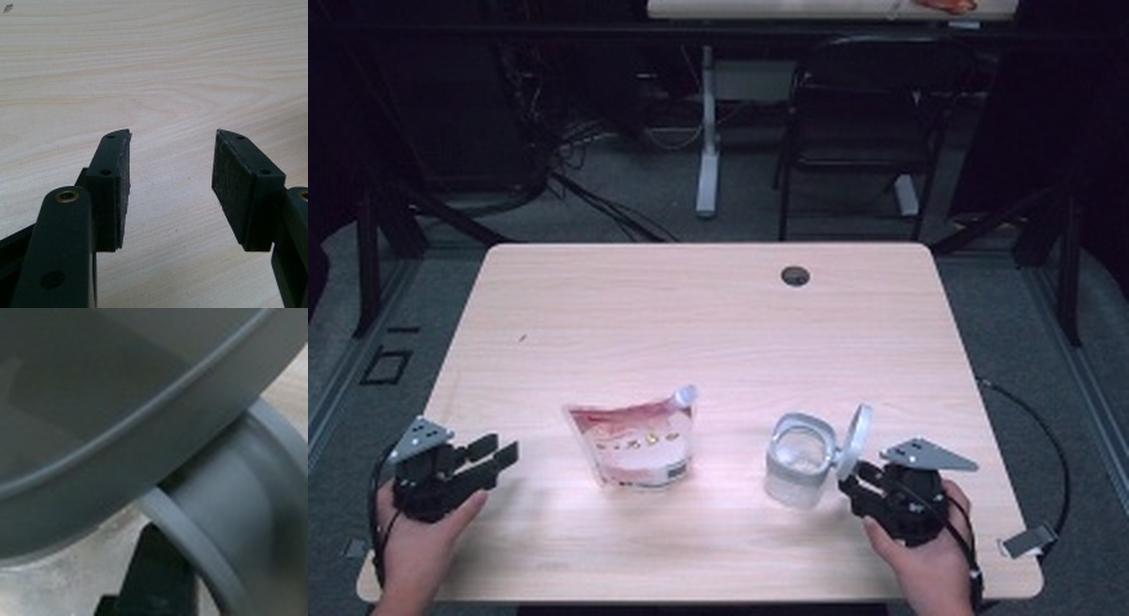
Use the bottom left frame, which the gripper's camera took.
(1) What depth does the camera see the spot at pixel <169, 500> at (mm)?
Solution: That's 82 millimetres.
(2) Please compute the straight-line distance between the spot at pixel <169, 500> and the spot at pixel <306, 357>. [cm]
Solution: roughly 14.8 centimetres
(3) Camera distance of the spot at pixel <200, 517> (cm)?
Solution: Looks like 8.3 centimetres.
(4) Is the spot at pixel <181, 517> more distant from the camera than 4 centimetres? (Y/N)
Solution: Y.
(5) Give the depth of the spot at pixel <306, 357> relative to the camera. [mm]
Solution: Approximately 215 millimetres.
